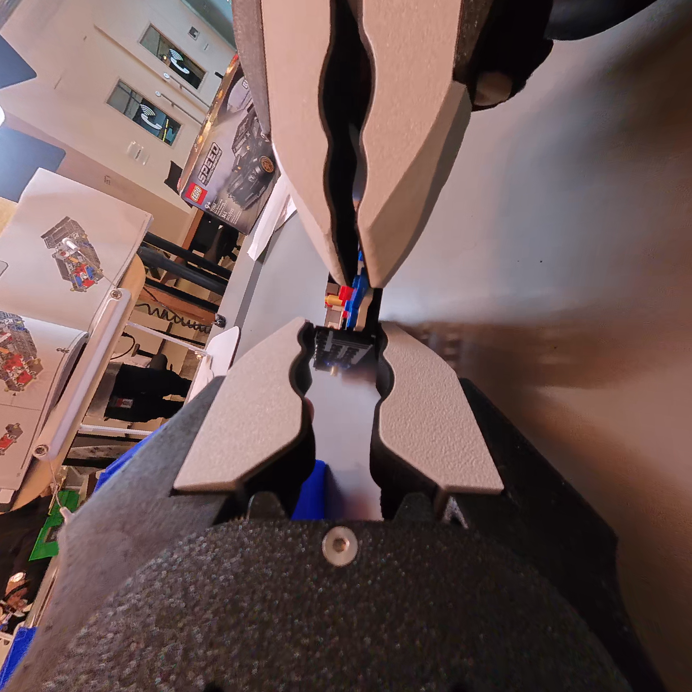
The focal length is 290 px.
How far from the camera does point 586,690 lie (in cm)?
3.6

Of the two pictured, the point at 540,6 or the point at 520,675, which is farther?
the point at 540,6

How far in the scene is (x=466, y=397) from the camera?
86 mm

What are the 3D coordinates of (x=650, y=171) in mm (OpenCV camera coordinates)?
(124, -71, 119)

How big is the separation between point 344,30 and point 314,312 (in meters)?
0.221

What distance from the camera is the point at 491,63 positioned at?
7.9 centimetres

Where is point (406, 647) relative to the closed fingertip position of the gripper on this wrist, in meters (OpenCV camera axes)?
(0.009, 0.050, -0.104)

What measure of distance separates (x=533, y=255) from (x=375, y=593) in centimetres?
15.6

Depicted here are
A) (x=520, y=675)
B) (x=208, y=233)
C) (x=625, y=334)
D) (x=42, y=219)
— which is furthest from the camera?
(x=208, y=233)

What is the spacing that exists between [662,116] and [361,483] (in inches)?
8.87

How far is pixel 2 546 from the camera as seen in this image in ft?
4.688

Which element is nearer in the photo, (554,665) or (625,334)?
(554,665)

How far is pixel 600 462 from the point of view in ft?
0.333

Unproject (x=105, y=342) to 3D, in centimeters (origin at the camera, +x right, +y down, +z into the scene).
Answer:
(-29.7, -0.5, 35.8)

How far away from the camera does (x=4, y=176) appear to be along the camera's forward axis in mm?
438

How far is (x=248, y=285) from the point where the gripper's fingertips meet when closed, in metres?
0.416

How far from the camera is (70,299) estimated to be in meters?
0.353

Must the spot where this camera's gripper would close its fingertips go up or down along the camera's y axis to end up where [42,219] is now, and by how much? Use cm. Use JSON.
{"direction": "up", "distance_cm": 14.7}

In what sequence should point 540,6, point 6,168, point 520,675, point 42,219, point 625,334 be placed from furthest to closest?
point 6,168 > point 42,219 > point 625,334 > point 540,6 > point 520,675

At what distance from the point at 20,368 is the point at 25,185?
343 mm

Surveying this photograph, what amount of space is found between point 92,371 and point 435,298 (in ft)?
1.323

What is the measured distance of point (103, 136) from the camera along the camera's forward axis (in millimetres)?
3751

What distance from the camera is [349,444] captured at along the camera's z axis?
0.196m

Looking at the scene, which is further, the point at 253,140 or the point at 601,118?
the point at 253,140

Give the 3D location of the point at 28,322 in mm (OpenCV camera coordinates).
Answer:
(-353, -26, 323)

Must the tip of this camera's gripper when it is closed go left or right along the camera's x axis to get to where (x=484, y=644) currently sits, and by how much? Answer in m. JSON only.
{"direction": "right", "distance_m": 0.020}

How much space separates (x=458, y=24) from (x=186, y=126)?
19.370ft
